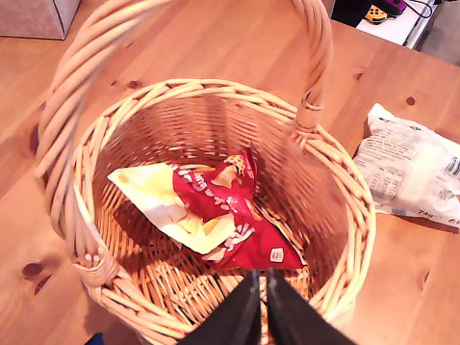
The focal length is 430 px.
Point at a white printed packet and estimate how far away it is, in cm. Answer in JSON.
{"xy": [416, 171], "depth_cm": 36.7}
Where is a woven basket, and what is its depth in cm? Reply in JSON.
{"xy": [191, 122], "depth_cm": 34.5}
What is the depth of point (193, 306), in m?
0.345
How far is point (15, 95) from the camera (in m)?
0.469
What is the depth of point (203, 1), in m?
0.538
